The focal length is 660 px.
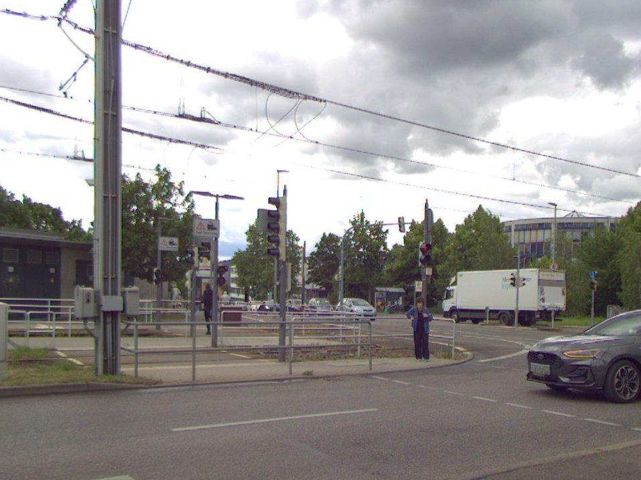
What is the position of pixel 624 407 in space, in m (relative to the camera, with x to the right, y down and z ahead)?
(4.25, 2.26, 9.06)

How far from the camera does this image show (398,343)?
802 inches

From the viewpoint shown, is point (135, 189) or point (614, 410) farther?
point (135, 189)

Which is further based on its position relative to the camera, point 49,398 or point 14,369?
point 14,369

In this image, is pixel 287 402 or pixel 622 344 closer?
pixel 287 402

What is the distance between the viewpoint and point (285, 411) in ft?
26.6

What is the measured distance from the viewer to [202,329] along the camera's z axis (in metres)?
23.6

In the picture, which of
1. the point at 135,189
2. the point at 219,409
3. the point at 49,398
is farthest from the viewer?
the point at 135,189

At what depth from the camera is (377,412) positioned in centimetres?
830

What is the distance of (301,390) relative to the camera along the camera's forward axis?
9.83 metres

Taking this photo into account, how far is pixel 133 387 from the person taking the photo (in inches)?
394

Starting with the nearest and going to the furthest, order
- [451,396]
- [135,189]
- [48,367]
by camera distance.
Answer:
[451,396]
[48,367]
[135,189]

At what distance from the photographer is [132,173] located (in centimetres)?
3214

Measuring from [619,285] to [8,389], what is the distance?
55815 millimetres

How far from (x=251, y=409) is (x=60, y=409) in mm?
2380

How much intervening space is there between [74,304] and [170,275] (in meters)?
24.0

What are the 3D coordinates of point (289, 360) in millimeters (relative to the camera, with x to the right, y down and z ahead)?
(-683, 2573, 14377)

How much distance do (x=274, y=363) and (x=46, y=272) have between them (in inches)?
844

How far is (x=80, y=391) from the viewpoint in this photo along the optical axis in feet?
31.2

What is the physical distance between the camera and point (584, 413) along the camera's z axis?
8444mm

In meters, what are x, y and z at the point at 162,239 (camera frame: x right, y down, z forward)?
(-6.03, -0.02, 24.95)

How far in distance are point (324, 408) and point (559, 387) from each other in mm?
4838

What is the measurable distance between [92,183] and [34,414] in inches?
182
